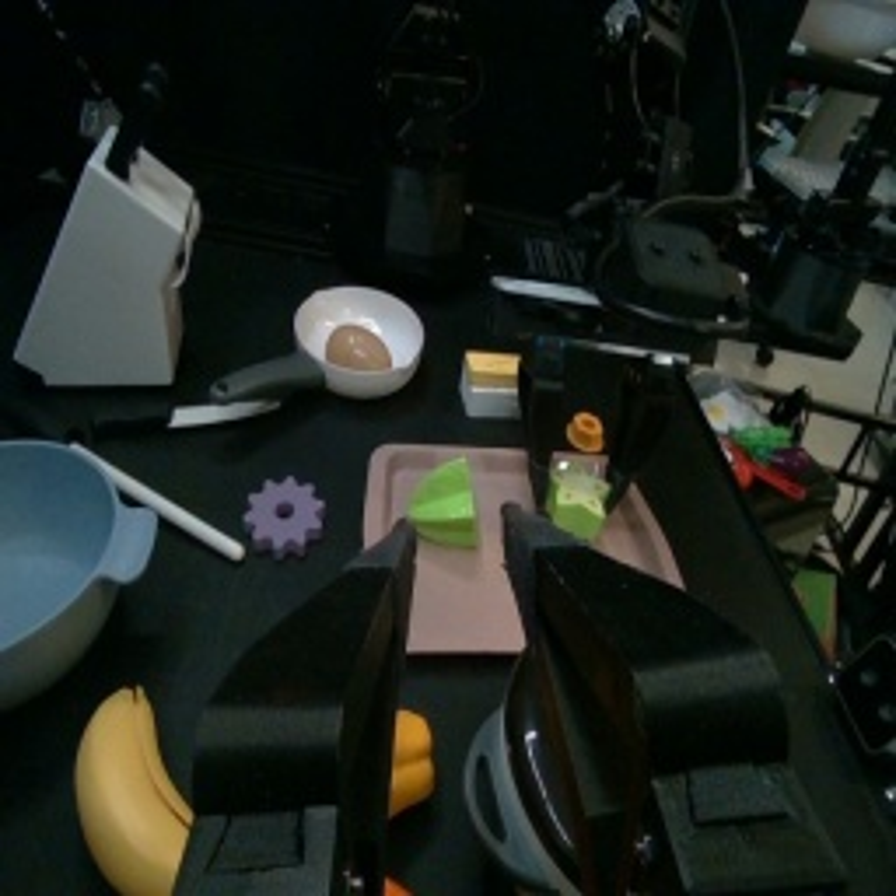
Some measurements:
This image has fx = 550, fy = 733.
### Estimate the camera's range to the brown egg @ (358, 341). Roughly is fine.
47 centimeters

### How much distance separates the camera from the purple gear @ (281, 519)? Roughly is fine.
37 centimeters

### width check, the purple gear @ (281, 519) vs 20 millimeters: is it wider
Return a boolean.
True

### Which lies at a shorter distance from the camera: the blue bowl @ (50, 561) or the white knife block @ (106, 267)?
The blue bowl

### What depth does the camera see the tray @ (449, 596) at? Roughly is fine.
36 centimeters

